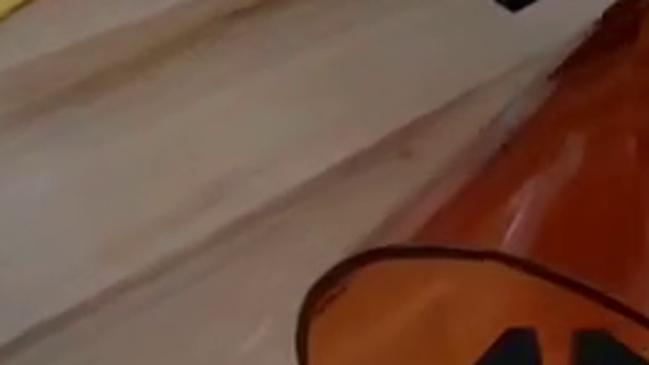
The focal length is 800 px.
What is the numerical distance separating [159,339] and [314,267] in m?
0.043

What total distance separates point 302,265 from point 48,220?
0.227 ft

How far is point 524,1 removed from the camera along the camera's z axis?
239 millimetres

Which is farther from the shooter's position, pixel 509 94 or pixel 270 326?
pixel 509 94

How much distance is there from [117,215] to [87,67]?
2.53 inches

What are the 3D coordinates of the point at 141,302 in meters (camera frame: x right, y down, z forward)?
(-0.045, 0.031, 0.216)

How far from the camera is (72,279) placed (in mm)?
221

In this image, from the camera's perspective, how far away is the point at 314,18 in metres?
0.298

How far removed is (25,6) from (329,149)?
12.0 cm

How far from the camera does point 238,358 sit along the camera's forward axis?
0.204 metres

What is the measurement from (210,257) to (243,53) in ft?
0.284

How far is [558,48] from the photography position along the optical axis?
0.288 m

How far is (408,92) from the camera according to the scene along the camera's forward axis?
0.272m

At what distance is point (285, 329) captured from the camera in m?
0.209

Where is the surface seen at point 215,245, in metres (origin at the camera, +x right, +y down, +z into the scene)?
(-0.029, 0.018, 0.229)

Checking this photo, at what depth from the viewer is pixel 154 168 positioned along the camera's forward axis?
247 mm

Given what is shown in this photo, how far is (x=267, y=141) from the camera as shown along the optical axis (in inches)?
10.06

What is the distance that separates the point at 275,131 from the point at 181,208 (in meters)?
0.040

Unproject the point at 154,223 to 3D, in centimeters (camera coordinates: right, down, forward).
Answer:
(-4.5, 1.2, 23.3)

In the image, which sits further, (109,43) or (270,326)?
(109,43)
